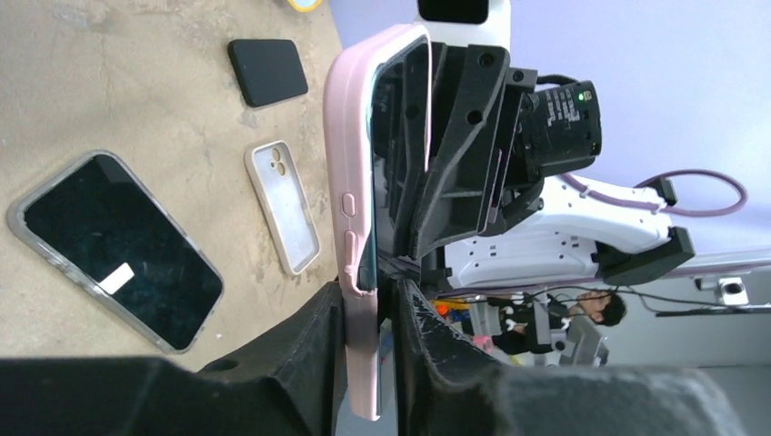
Measured along the approach axis, the fingertips are short of the pink case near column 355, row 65 by 1.2cm.
The forward offset of the phone near column 89, row 220 from the gripper's fingertips along the tool axis is 8.4cm.
Taken left-right from the claw, the phone near column 89, row 220 is located 18.3cm left.
